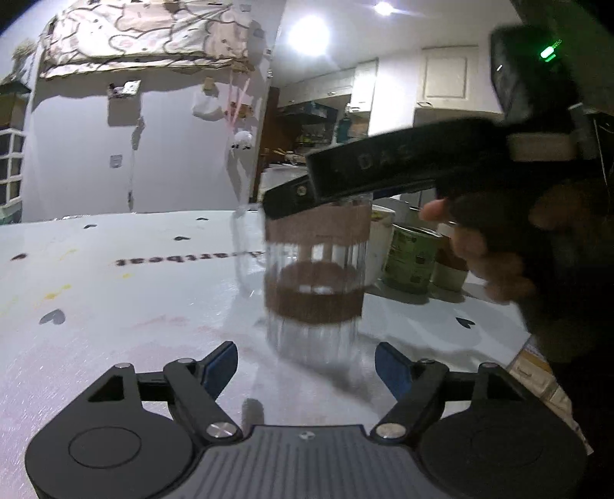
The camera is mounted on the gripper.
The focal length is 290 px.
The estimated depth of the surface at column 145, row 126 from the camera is 95 cm.
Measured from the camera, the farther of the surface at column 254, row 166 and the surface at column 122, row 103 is the surface at column 254, row 166.
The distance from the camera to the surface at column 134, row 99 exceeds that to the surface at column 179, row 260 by 51 cm.
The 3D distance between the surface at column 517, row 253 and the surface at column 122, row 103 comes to 135 cm.
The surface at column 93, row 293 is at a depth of 23 cm.
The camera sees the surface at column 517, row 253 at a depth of 12 cm.
